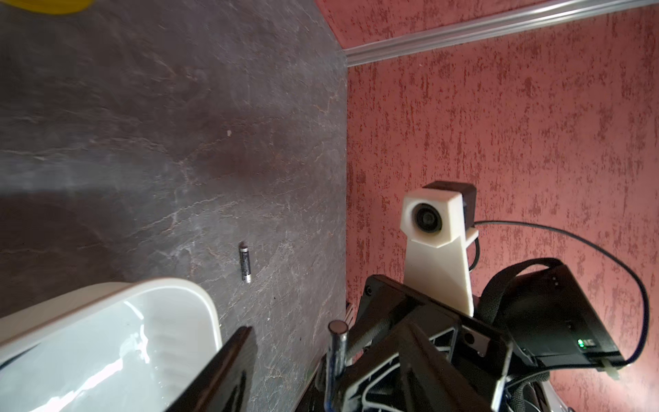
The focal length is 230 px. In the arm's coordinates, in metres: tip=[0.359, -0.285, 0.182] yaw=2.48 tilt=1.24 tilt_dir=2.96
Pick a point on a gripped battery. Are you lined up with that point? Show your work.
Gripped battery: pixel (336, 344)
Going straight down, the gripper lands at: (94, 284)
Gap right in the image ≈ 0.008 m
Gap up in the image ≈ -0.008 m
Image right, in the arm's axes = (cos(yaw), sin(yaw)) = (cos(2.48), sin(2.48)) = (-0.789, 0.614)
Image up, in the arm's axes = (-sin(yaw), cos(yaw)) = (-0.614, -0.789)
Move = gap right × image right + gap up × image up = 0.008 × (-0.789, 0.614) + (-0.008) × (-0.614, -0.789) = (-0.001, 0.011) m
Goal = tip + move = (0.359, -0.285) + (-0.001, 0.011) = (0.358, -0.274) m
Distance to move = √((-0.001)² + 0.011²) = 0.011 m
Lined up (within 0.02 m)? 0.011 < 0.02, so yes
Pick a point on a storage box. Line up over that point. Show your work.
Storage box: pixel (135, 290)
Going straight down, the gripper lands at: (94, 284)
Gap right in the image ≈ -0.013 m, ignoring height (the point only appears right of the landing spot because of the viewpoint)
Gap up in the image ≈ 0.009 m, ignoring height (the point only appears below the landing spot because of the viewpoint)
Image right, in the arm's axes = (cos(yaw), sin(yaw)) = (cos(2.48), sin(2.48)) = (-0.789, 0.614)
Image up, in the arm's axes = (-sin(yaw), cos(yaw)) = (-0.614, -0.789)
Move = gap right × image right + gap up × image up = -0.013 × (-0.789, 0.614) + 0.009 × (-0.614, -0.789) = (0.005, -0.015) m
Goal = tip + move = (0.359, -0.285) + (0.005, -0.015) = (0.364, -0.300) m
Distance to move = √(0.005² + (-0.015)²) = 0.016 m
Lined up already (within 0.02 m)? 0.016 < 0.02, so yes
